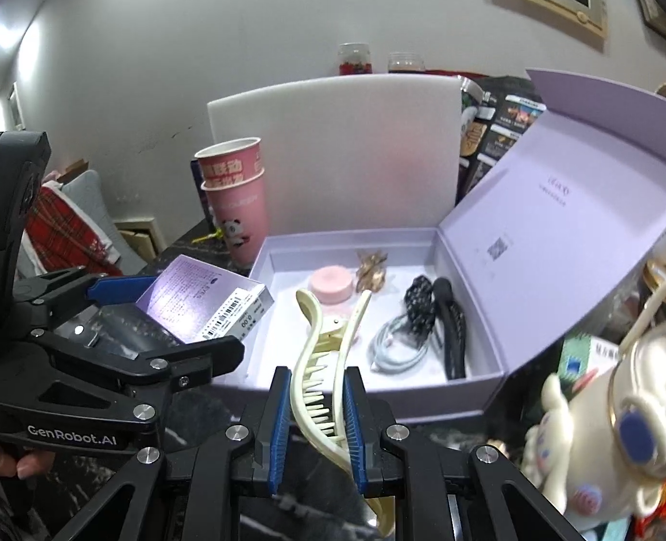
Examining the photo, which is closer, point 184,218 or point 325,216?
point 325,216

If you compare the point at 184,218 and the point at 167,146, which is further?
the point at 184,218

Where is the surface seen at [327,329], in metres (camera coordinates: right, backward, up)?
(-0.002, -0.127, -0.026)

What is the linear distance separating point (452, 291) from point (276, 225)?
26.5cm

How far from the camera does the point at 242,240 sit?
0.388 meters

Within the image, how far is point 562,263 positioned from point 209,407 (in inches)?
12.91

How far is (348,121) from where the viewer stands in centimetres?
31.8

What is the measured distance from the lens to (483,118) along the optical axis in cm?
35.4

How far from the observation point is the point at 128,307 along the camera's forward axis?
375mm

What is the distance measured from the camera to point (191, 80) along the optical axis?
1.888ft

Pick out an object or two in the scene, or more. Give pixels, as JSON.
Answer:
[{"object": "pale blue hair tie", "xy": [396, 348]}]

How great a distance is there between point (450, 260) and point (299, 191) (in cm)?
21.3

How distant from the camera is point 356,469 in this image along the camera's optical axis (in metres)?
0.067

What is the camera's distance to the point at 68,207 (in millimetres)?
684

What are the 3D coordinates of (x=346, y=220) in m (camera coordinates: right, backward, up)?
(0.018, -0.393, 0.067)

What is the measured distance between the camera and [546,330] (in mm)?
168

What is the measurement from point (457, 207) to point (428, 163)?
6.4 cm

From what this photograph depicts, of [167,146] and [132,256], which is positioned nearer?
[167,146]
